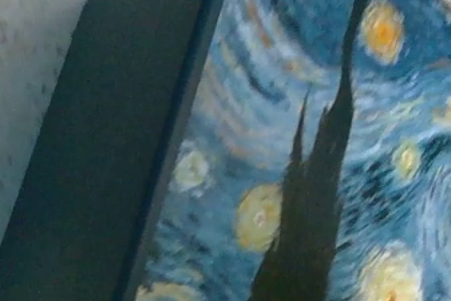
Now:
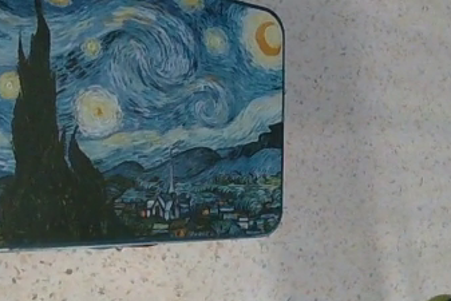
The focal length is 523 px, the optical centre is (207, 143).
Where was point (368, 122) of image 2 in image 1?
out of view
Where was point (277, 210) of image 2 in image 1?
out of view
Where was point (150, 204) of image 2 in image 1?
out of view
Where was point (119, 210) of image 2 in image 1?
out of view
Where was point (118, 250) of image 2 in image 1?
out of view
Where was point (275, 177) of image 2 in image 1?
out of view
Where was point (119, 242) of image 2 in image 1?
out of view
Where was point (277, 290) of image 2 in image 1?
out of view
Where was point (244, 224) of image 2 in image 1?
out of view
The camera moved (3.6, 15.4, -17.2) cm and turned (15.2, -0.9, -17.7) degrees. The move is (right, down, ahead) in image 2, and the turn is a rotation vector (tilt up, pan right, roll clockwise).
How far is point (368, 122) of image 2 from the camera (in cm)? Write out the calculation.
Match in image 1: out of view, so can't triangulate
Depth by eye ≈ 45.5 cm
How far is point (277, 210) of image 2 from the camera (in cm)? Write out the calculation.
Match in image 1: out of view, so can't triangulate
Depth by eye ≈ 29.3 cm
